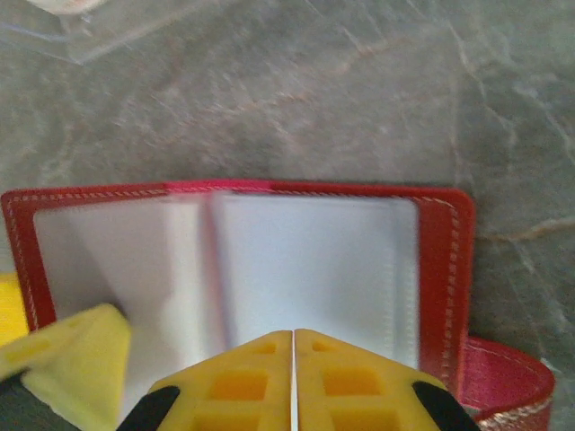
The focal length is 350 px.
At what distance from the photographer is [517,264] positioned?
3.37 inches

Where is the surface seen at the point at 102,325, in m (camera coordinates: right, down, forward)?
(-0.063, 0.038, 0.116)

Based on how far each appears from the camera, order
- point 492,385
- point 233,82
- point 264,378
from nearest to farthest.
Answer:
point 264,378
point 492,385
point 233,82

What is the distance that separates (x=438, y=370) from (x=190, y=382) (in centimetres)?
7.0

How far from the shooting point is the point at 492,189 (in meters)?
0.09

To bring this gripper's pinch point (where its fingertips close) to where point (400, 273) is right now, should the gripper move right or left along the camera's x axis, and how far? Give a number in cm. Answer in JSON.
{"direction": "right", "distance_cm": 3.0}

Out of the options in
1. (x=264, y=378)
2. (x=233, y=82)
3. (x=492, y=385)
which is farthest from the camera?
(x=233, y=82)

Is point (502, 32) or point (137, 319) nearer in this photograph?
point (502, 32)

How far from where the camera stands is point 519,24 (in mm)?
75

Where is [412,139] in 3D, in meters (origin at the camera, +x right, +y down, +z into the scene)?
(0.032, -0.019, 0.092)

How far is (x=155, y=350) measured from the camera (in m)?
0.14

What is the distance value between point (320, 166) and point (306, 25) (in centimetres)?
4.0

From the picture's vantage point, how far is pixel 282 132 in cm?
11.0

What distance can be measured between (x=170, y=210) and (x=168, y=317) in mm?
41

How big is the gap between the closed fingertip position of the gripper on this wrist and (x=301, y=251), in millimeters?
28

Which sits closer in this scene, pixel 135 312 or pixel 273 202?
pixel 273 202

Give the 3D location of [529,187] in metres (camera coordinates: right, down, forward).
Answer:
(0.056, -0.006, 0.081)

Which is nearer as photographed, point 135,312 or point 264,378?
point 264,378

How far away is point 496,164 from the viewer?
0.274 feet

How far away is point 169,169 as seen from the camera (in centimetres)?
13.9

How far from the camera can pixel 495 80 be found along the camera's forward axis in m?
0.08

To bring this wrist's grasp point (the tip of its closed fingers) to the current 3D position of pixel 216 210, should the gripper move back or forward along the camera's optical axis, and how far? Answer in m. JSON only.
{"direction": "forward", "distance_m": 0.027}

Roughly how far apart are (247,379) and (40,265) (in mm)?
111

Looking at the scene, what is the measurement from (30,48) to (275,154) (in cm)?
14.7

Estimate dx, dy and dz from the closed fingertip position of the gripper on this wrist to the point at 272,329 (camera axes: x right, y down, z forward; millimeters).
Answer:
(-7, 5, 26)

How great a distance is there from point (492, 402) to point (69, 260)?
148 millimetres

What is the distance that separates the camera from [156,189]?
0.410 feet
